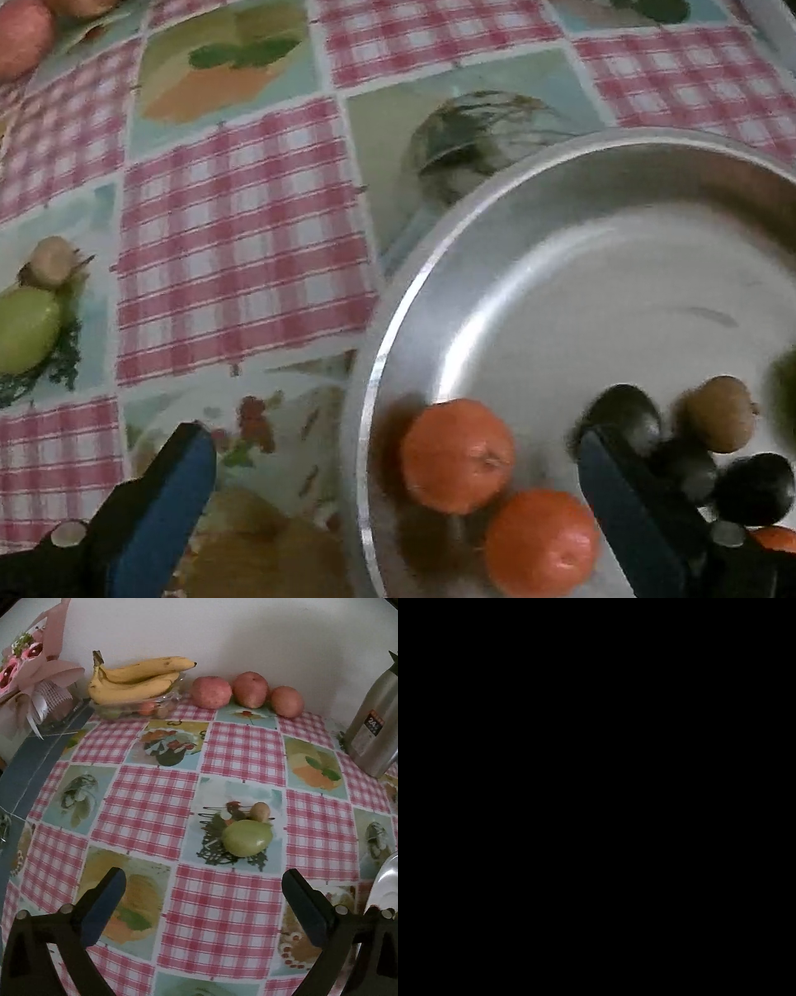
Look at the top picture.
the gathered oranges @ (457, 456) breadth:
4 cm.
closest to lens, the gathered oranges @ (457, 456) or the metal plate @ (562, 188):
The gathered oranges.
